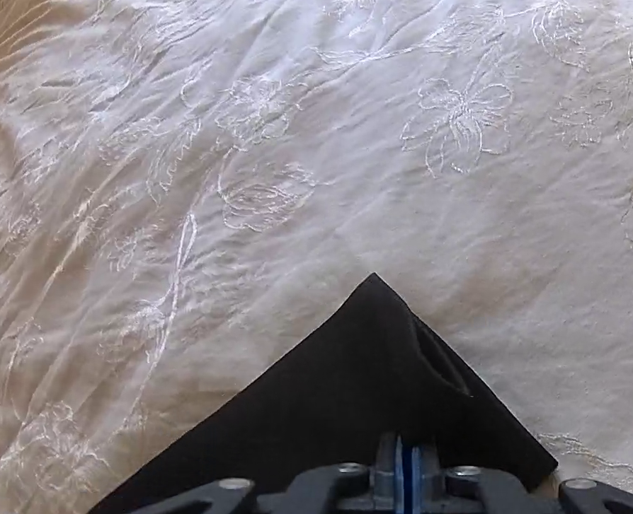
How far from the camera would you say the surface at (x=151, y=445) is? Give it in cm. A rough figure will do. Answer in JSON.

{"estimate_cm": 21}

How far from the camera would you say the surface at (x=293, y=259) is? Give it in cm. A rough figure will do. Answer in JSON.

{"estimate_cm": 23}

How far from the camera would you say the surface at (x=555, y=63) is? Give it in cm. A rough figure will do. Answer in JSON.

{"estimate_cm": 25}

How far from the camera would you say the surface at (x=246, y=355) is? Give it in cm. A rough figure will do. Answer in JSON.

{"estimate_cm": 21}

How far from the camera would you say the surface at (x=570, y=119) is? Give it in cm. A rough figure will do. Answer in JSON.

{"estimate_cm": 23}

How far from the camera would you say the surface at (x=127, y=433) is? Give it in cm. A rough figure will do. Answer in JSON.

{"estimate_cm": 22}

